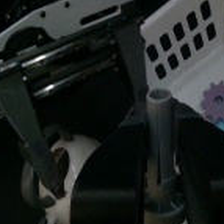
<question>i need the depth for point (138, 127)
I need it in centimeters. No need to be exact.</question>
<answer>11 centimeters</answer>
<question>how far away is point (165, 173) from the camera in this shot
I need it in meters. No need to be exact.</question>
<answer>0.12 meters</answer>
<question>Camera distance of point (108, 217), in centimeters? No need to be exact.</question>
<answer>7 centimeters</answer>
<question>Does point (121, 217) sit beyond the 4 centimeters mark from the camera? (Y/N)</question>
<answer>Y</answer>
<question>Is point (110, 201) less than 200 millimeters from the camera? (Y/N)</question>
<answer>Y</answer>
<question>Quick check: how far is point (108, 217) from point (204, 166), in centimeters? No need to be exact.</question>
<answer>3 centimeters</answer>
